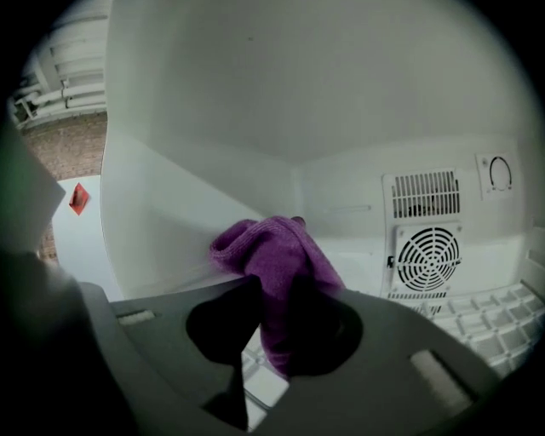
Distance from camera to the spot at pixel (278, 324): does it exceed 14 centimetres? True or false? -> False.
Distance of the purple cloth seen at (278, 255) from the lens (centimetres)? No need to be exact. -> Approx. 9 centimetres.
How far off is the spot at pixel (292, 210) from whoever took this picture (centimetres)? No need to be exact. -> Approx. 18 centimetres.
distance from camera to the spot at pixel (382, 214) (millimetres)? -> Approx. 118 millimetres.
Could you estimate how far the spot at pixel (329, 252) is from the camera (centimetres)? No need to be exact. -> Approx. 16 centimetres.
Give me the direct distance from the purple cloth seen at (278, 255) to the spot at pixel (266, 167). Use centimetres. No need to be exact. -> Approx. 10 centimetres.
